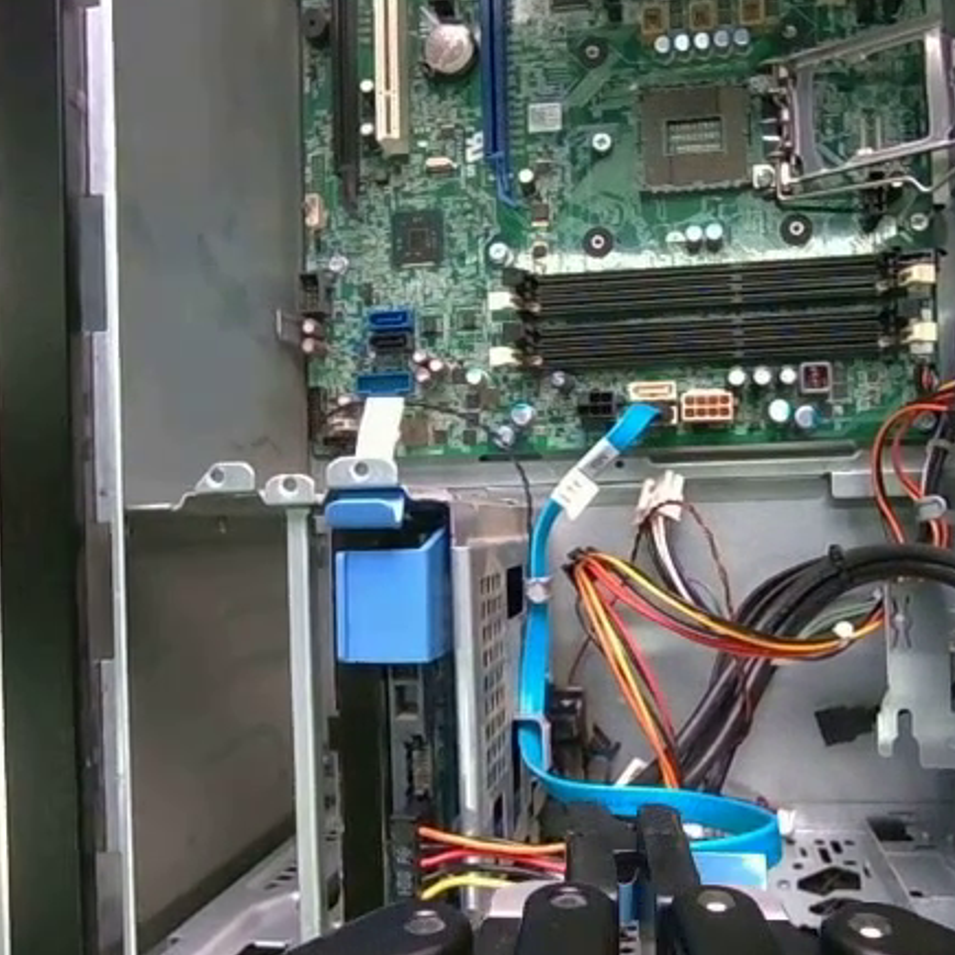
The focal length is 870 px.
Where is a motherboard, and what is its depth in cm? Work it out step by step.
Location: (602, 192)
Endpoints: (306, 215), (936, 215)
Apparent size = 936 − 306 = 630 px
Physical size ≈ 24.5 cm
Distance = focal length × physical size / apparent size = 870 × 24.5 / 630 = 33.8 cm
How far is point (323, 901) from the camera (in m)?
0.210
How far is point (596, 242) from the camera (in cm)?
33.8
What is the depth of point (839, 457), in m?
0.334
